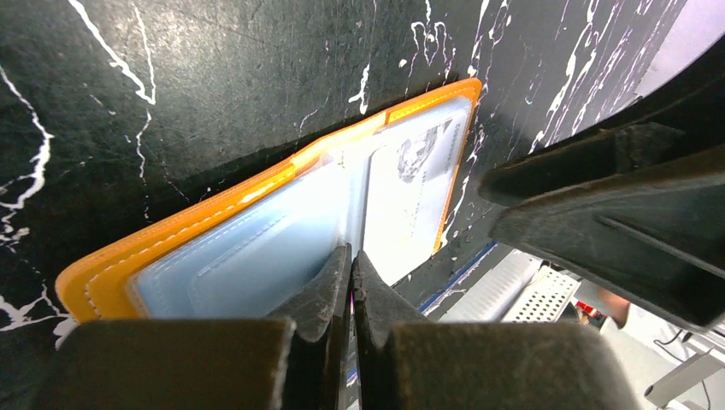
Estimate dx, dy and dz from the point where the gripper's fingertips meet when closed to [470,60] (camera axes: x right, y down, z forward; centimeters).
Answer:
(5.1, -8.1, 0.6)

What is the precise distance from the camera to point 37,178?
2.60 inches

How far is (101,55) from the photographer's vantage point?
0.064 metres

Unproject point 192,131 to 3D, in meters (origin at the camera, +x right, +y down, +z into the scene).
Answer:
(-0.037, -0.017, 0.083)

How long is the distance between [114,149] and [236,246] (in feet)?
0.116

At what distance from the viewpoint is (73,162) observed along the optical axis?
6.9 centimetres

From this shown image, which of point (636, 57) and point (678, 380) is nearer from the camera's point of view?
point (636, 57)

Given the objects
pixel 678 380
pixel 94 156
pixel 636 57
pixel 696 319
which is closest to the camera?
pixel 94 156

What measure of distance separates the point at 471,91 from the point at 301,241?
10.4 cm

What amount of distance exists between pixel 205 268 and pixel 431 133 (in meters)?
0.099

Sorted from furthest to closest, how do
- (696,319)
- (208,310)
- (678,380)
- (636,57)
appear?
(678,380)
(636,57)
(696,319)
(208,310)

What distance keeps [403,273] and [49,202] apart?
0.531 feet

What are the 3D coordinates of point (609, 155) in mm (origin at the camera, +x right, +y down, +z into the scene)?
(104, -22, 150)

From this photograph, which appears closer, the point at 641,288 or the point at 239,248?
the point at 239,248

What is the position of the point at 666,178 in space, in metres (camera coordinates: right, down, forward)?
(0.099, -0.010, 0.116)

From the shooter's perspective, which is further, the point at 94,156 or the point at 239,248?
the point at 239,248

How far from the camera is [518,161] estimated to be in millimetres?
162

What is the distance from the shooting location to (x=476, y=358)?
3.2cm

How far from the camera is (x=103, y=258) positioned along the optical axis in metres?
0.075

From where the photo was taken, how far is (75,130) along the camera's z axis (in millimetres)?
67

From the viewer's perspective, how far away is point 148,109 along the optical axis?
0.074 meters

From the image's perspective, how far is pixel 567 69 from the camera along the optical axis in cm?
25.8

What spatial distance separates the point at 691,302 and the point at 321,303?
5.44 inches

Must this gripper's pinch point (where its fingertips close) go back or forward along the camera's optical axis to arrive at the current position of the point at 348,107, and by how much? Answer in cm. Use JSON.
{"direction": "back", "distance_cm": 3.4}

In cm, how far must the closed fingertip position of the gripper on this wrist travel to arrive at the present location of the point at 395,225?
2.7

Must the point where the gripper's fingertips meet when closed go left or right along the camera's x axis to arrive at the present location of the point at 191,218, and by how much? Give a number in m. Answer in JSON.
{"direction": "left", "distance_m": 0.036}

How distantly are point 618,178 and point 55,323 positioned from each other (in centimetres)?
16.7
